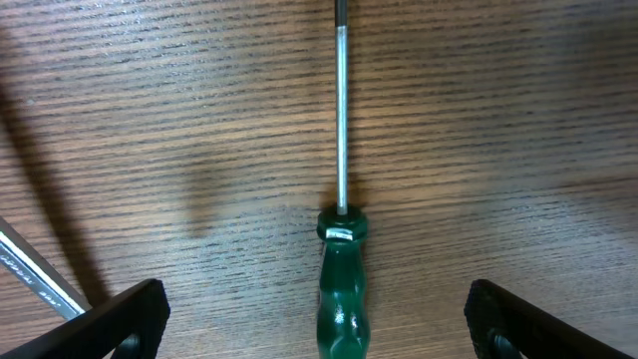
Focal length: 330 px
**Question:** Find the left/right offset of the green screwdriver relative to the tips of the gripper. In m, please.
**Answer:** Right by 0.008m.

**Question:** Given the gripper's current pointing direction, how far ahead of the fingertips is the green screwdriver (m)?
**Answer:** 0.008m.

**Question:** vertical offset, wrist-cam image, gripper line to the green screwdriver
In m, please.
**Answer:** Up by 0.018m.

